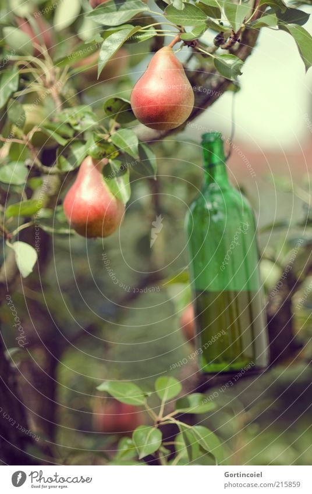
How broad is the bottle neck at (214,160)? 26 millimetres
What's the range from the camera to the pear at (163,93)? 844 millimetres
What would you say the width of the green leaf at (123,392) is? 25 millimetres
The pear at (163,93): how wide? 63 millimetres
